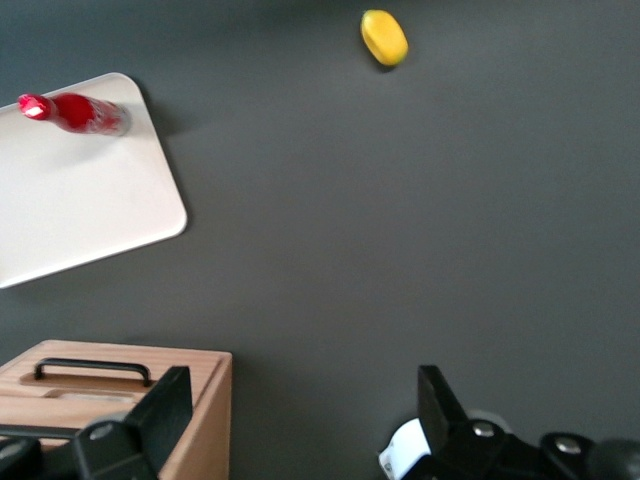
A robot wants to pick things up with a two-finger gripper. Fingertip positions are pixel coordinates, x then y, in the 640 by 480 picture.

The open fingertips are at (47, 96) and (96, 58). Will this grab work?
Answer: No

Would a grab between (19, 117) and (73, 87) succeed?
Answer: Yes

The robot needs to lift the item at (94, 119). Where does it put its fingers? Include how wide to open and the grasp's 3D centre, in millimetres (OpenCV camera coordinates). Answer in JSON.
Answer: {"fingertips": [[58, 132], [60, 88]], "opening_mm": 51, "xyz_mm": [-316, -155, 455]}

